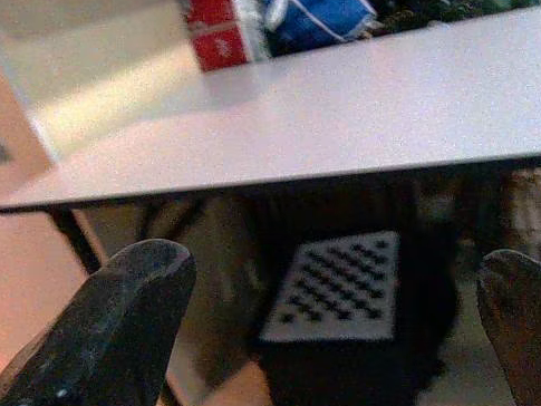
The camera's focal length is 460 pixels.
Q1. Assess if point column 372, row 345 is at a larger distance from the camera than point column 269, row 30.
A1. no

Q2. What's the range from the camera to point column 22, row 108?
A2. Depth: 79.2 centimeters.

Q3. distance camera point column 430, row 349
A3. The camera is 94.3 centimeters from point column 430, row 349.

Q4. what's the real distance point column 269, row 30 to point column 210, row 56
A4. About 15.6 centimeters apart.

